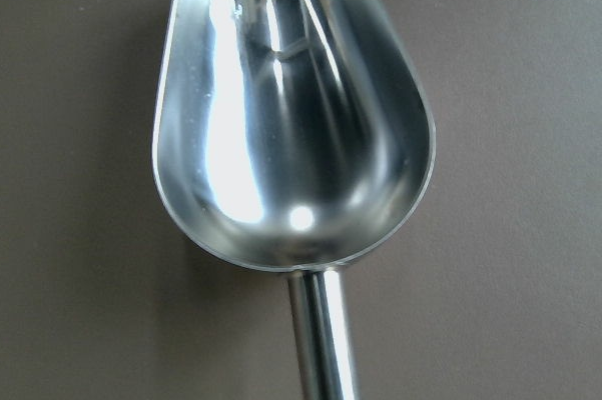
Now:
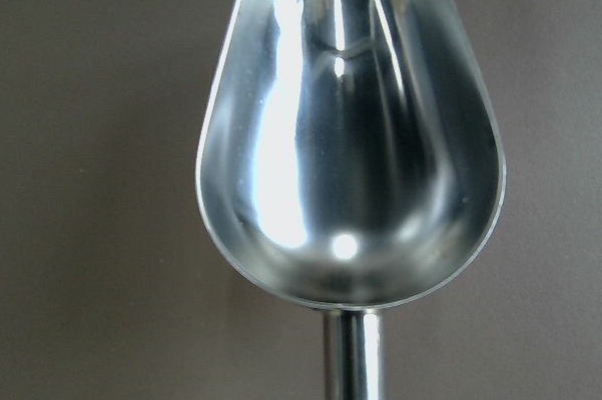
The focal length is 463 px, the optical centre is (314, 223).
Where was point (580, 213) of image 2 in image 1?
[447, 142]
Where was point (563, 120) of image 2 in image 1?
[424, 47]
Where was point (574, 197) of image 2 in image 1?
[440, 126]
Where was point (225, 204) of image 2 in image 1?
moved
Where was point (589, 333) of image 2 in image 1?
[465, 266]
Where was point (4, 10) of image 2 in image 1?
out of view
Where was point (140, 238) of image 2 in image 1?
out of view
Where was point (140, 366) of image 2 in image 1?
out of view
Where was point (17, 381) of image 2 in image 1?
out of view
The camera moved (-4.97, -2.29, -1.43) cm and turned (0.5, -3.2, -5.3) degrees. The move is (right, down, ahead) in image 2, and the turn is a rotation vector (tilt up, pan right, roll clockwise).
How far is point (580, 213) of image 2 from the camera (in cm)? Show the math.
Match in image 1: (447, 142)
Lens distortion: small
Corrected for the turn = (447, 142) rotated by (-0.5, 3.2, 5.3) degrees = (482, 159)
Disparity in x = 482 - 580 = -98 px
Pixels from centre = 482 - 314 = 168 px
Depth = (focal length × move right - pixels from centre × move ahead) / disparity = (463 × (-4.97) - 168 × (-1.43)) / (-98) = (-2301.11 - (-240.24)) / (-98) = -2060.87 / (-98) = 21.0 cm
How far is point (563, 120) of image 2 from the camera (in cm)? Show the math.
Match in image 1: (424, 47)
Lens distortion: small
Corrected for the turn = (424, 47) rotated by (-0.5, 3.2, 5.3) degrees = (467, 61)
Disparity in x = 467 - 563 = -96 px
Pixels from centre = 467 - 314 = 153 px
Depth = (focal length × move right - pixels from centre × move ahead) / disparity = (463 × (-4.97) - 153 × (-1.43)) / (-96) = (-2301.11 - (-218.79)) / (-96) = -2082.32 / (-96) = 21.7 cm
